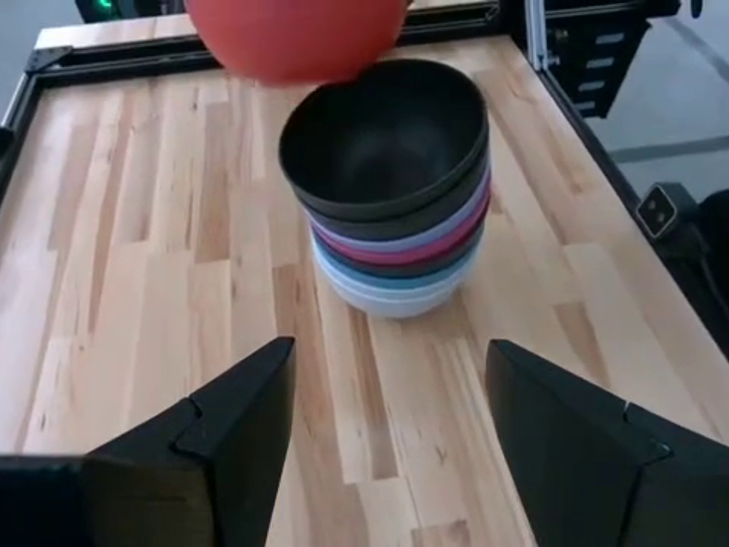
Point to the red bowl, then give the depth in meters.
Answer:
(295, 35), 0.294 meters

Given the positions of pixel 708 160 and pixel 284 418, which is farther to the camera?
pixel 708 160

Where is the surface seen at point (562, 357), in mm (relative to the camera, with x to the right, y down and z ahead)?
(183, 78, 456)

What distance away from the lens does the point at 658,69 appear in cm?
230.8

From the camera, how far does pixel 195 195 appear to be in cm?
58.6

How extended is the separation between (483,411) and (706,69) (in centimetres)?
262.8

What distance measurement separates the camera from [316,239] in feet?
1.273

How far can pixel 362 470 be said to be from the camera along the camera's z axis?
39.7 centimetres

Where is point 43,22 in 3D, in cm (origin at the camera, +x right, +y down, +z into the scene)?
(-173.7, -135.9, 261.0)

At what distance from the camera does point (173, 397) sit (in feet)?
1.428

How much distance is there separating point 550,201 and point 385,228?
12.86 inches

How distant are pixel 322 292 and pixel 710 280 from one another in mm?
388

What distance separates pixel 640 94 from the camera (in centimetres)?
218.5

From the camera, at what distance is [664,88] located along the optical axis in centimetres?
221.6

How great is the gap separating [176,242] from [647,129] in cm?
210.6

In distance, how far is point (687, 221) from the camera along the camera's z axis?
495 mm

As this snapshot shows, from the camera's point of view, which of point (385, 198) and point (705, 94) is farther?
point (705, 94)

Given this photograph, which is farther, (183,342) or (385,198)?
(183,342)
